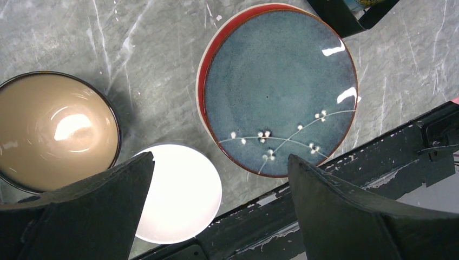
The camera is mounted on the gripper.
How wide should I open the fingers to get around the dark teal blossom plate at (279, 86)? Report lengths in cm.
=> 22.1 cm
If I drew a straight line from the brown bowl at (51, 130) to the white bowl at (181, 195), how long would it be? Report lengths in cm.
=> 16.7 cm
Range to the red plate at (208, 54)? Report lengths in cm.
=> 27.5 cm
